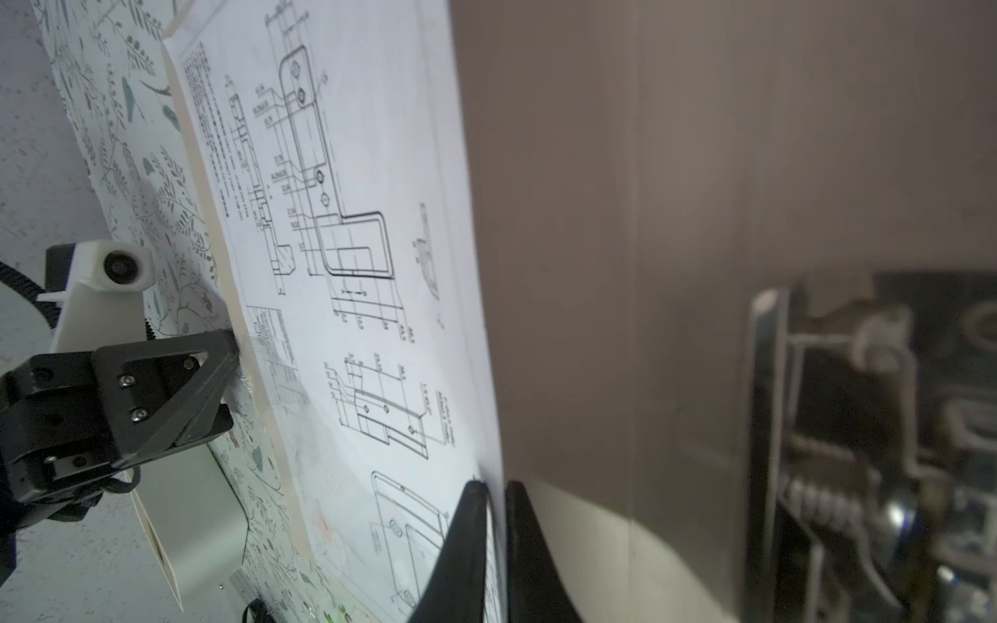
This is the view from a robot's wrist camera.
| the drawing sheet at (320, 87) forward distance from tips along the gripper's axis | 62 millimeters. |
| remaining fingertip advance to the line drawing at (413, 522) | 33 millimeters. |
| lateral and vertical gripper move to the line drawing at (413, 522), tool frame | 34 millimeters to the left, 60 millimeters down. |
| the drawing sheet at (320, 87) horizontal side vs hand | Left. |
